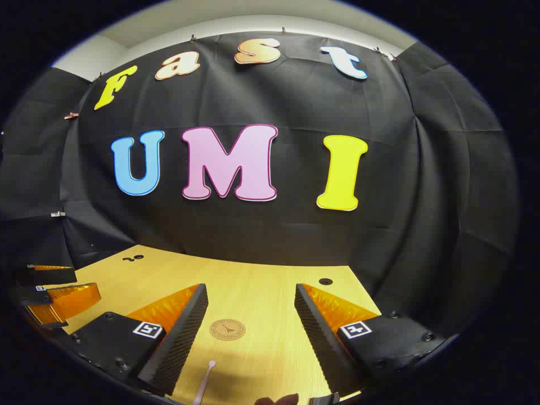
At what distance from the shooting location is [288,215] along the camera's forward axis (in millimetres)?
653

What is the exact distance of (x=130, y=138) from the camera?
1.897ft

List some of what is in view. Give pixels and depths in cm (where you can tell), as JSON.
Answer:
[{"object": "coaster", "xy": [227, 329], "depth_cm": 31.8}, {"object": "pale toothbrush", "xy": [204, 382]}]

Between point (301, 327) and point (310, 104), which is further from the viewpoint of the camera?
point (310, 104)

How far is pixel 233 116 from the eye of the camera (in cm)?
57.3

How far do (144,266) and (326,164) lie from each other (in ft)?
2.745

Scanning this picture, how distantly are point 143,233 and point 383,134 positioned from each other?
1184 mm

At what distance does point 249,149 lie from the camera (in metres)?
0.601

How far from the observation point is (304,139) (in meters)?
0.590

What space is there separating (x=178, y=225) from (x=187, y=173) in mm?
255

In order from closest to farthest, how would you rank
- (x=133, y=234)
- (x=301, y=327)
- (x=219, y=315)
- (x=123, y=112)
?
1. (x=301, y=327)
2. (x=219, y=315)
3. (x=123, y=112)
4. (x=133, y=234)

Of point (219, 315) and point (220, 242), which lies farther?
point (220, 242)

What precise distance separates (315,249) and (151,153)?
31.44 inches

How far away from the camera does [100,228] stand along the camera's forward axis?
66.7 centimetres

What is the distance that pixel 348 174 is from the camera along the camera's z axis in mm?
605

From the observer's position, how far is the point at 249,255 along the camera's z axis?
0.711m

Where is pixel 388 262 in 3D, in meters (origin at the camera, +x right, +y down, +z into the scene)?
(0.563, 0.305, 0.666)

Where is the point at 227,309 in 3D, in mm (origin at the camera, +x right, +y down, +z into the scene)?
(-106, 332, 406)
